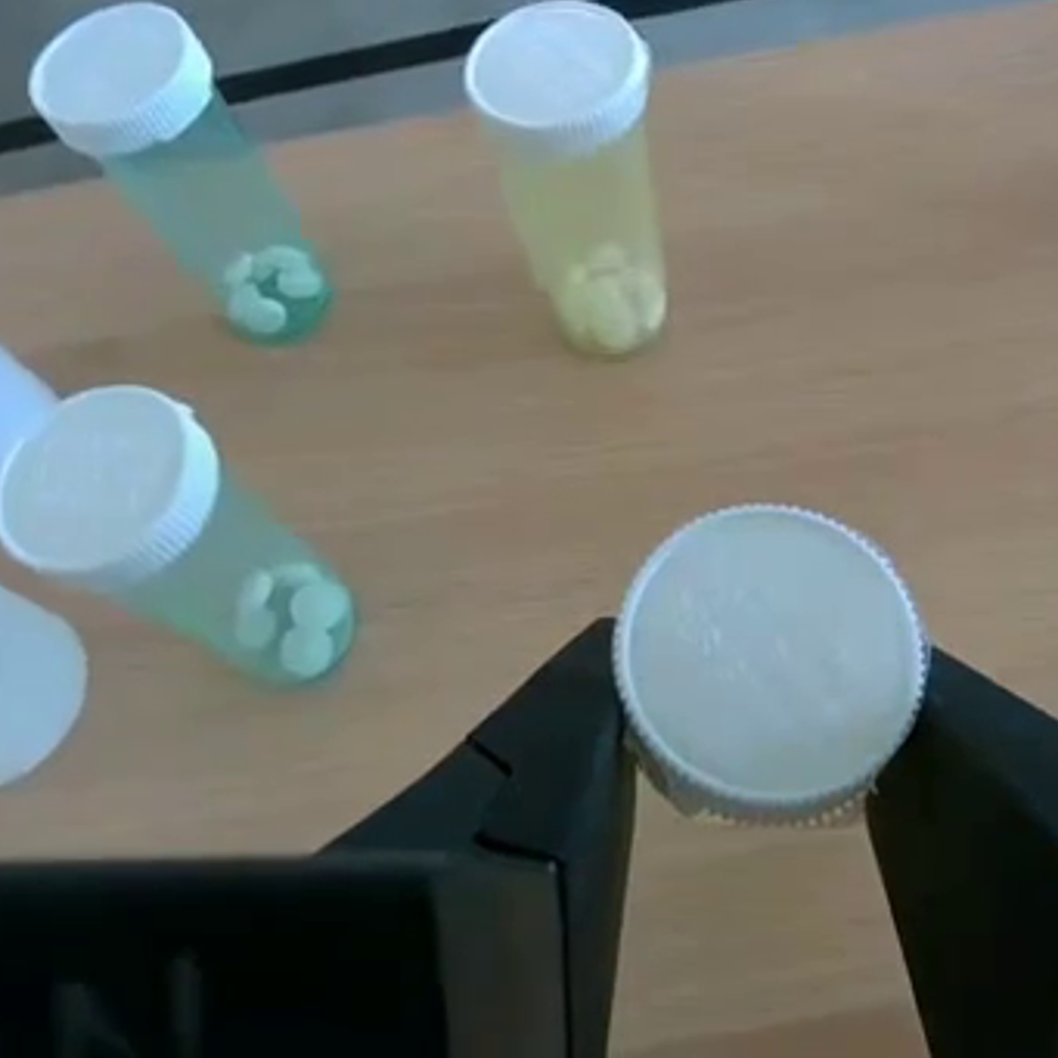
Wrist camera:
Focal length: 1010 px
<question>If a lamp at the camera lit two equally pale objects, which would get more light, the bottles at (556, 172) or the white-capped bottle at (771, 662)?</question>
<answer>the white-capped bottle</answer>
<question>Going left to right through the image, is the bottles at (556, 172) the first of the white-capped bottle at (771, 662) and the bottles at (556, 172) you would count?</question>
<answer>yes</answer>
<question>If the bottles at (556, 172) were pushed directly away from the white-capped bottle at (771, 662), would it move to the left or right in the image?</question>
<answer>left</answer>
